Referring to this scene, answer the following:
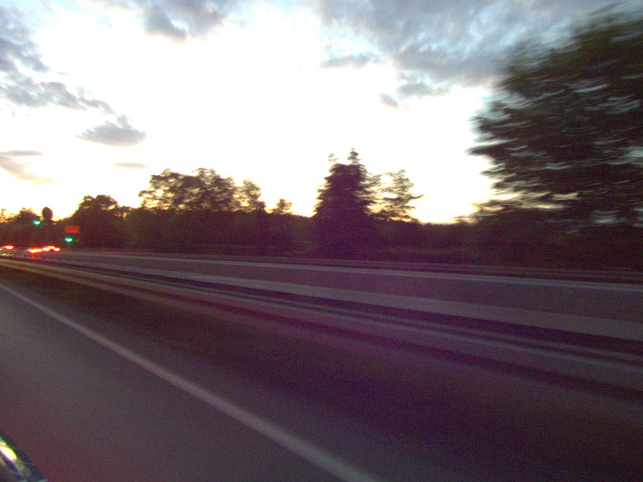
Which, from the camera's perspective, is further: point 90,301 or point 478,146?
point 478,146

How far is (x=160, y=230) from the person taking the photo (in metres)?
55.1

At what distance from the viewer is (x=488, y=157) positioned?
23029 millimetres

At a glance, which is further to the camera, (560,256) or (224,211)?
(224,211)

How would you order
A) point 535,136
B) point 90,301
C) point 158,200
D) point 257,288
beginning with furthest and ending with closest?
point 158,200
point 535,136
point 257,288
point 90,301

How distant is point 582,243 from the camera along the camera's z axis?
1824 centimetres

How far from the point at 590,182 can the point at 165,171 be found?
58859 millimetres

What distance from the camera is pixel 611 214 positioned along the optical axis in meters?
18.5

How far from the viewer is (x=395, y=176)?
4877 centimetres

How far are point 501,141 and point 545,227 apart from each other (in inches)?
180

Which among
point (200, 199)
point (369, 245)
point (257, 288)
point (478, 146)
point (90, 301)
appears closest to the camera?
point (90, 301)

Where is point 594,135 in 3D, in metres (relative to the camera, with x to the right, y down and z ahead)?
(10.90, -4.11, 16.41)

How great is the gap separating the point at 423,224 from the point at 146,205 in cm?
4016

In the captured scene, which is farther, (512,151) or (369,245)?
(369,245)

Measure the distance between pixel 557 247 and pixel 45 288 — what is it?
2032cm

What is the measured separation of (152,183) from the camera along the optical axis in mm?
61764

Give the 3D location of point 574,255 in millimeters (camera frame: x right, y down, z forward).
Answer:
(11581, 651, 18916)

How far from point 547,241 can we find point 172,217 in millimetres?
48651

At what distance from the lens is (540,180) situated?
19.4 m

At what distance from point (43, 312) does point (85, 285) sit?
276 cm

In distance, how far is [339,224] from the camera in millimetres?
38806

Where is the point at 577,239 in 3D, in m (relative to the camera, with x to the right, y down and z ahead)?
(11.71, -0.08, 18.84)

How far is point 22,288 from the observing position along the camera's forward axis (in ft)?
45.3
